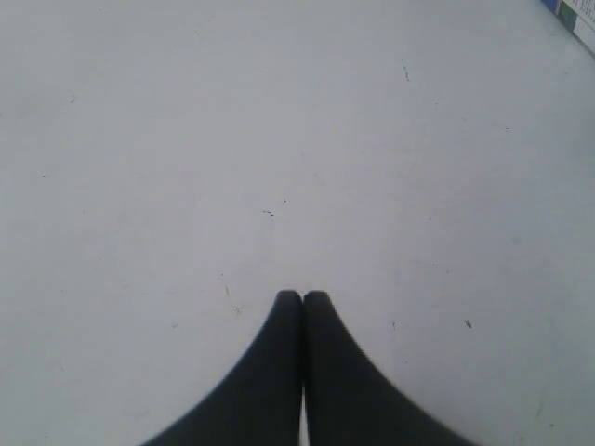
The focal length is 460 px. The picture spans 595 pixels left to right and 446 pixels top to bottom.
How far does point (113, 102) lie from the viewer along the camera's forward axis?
441mm

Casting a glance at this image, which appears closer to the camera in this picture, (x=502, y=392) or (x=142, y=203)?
(x=502, y=392)

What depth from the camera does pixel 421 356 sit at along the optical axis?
241mm

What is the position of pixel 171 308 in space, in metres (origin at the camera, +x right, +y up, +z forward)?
(-0.073, -0.062, 0.269)

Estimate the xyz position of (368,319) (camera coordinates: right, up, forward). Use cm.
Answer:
(4.1, -6.5, 25.6)

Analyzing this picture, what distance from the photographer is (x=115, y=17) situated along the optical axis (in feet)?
1.90

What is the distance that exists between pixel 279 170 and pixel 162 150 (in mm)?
104

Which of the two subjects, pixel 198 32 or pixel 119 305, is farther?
pixel 198 32

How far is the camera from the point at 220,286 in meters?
0.28

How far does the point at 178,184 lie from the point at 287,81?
17.3 centimetres

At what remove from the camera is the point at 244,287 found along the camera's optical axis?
10.83 inches

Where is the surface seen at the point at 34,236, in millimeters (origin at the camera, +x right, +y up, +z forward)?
(-180, -23, 319)

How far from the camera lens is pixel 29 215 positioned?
1.097ft

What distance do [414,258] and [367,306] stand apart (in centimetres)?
4.6

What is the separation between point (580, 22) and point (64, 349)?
53.5 centimetres

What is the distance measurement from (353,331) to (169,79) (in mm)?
337

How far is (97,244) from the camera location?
0.31m

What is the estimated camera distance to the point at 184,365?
24.4 cm

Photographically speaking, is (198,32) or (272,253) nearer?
(272,253)

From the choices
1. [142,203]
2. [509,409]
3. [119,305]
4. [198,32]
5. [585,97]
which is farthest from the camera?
[198,32]

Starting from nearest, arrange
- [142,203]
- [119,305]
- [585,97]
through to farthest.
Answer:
[119,305], [142,203], [585,97]

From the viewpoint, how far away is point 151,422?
0.23 m

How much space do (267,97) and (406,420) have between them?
0.40 m
